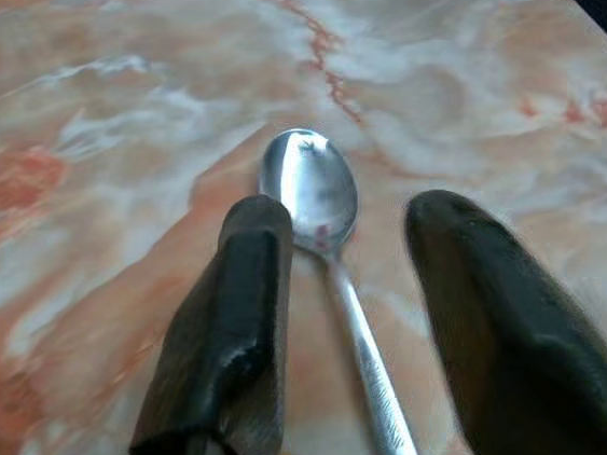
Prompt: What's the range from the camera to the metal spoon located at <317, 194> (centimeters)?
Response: Around 16.8 centimetres

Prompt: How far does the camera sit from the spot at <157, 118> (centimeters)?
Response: Around 22.8 centimetres

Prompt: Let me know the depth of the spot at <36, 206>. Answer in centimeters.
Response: Around 18.9 centimetres

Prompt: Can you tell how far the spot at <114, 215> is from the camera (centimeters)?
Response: Around 18.4 centimetres

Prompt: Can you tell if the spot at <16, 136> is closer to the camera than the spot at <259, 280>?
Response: No

